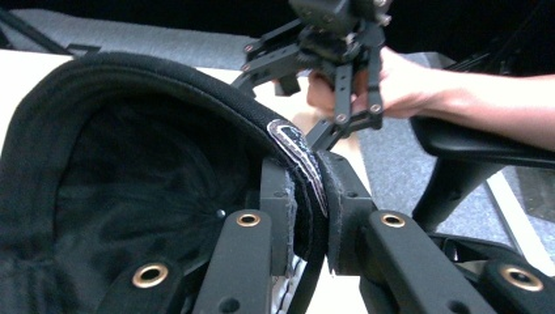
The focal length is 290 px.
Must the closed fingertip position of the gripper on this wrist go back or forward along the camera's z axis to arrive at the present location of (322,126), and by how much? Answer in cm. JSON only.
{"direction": "forward", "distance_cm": 7.4}

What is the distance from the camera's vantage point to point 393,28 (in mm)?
1268

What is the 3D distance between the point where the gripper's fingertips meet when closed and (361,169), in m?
0.201

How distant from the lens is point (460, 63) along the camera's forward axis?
1246 millimetres

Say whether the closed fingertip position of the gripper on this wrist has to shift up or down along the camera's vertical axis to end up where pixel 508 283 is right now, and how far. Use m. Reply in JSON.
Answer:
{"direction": "down", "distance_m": 0.017}

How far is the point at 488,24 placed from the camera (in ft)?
4.005

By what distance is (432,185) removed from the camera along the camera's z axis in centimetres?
43.7

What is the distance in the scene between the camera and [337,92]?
0.199 meters

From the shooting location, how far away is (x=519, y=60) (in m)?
1.159

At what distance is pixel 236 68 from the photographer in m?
1.290

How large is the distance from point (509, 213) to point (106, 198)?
55.19 inches

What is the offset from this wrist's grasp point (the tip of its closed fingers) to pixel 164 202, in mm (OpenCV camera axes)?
(-78, 20, 58)

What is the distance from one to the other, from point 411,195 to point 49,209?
1.166 meters

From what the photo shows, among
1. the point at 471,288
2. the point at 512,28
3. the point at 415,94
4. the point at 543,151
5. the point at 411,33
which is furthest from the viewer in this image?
the point at 411,33

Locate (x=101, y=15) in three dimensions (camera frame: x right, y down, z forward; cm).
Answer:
(-73.5, -59.4, 117.5)

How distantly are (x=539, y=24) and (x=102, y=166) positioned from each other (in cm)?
147.8

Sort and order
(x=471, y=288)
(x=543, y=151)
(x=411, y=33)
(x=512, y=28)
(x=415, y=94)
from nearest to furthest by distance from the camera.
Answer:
(x=471, y=288), (x=415, y=94), (x=543, y=151), (x=512, y=28), (x=411, y=33)

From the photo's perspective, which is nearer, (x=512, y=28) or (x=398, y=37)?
(x=512, y=28)

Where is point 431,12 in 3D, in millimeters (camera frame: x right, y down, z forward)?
(660, -623, 1212)

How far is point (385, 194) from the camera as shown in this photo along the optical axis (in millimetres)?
1098

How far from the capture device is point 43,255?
15.1 centimetres

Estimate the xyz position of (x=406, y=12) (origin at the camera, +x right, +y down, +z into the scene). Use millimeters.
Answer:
(550, -620, 1206)

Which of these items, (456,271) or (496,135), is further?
(496,135)

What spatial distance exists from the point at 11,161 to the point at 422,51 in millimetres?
1610

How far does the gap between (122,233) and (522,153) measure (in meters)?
0.394

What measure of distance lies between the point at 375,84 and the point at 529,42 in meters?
1.360

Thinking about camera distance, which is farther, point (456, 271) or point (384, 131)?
point (384, 131)
